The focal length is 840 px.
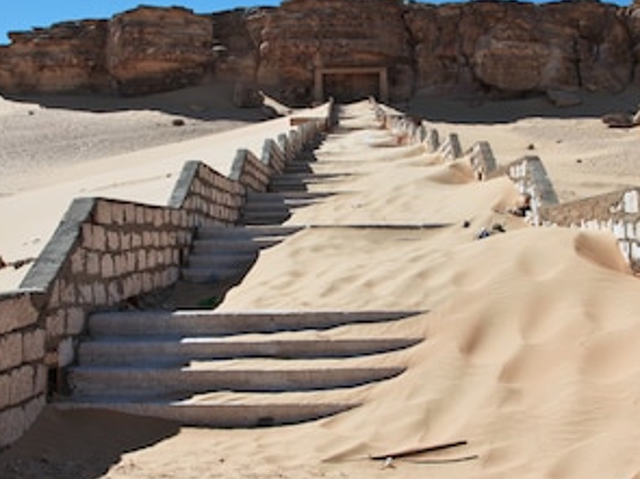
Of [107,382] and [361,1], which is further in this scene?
[361,1]

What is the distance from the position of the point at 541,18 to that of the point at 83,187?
81.3 feet

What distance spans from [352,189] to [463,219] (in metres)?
3.64

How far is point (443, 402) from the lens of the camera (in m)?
5.14

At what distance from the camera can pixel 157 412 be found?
546 cm

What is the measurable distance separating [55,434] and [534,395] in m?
2.90

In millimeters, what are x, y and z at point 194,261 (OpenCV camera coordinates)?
(-1254, 216, 8565)

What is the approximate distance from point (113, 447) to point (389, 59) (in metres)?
31.8

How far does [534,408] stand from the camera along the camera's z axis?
4.90m

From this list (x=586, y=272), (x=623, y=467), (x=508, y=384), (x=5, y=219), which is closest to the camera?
(x=623, y=467)

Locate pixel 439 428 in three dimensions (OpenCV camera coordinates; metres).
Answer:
(0.70, 1.10, 4.91)

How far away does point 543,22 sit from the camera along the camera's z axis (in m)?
34.7

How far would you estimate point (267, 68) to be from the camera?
36.0m

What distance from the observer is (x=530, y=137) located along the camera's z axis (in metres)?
26.0

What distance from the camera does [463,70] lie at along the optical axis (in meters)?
35.2

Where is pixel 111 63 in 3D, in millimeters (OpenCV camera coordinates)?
(-8864, -7524, 36578)

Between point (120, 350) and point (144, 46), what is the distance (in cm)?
3190

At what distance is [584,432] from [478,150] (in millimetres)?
8801

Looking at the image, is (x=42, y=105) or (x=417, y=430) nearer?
(x=417, y=430)

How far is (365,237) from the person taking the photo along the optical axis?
8652mm

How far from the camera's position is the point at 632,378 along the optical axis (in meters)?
4.96

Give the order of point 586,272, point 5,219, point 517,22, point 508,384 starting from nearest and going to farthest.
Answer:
point 508,384 → point 586,272 → point 5,219 → point 517,22

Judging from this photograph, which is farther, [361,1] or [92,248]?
[361,1]
